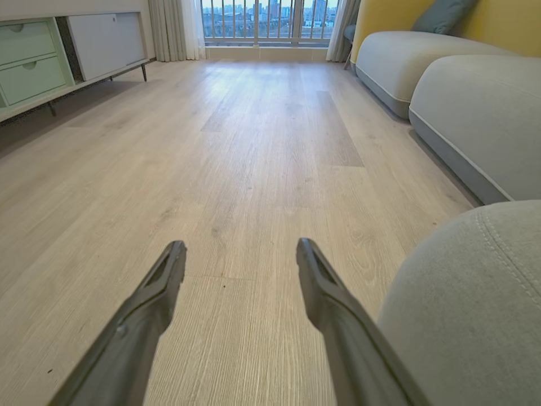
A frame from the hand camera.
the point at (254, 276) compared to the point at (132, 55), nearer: The point at (254, 276).
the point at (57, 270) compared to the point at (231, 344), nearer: The point at (231, 344).
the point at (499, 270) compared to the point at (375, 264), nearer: The point at (499, 270).
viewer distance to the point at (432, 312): 29.7 centimeters.
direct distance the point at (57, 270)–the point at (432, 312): 75.6 centimeters.
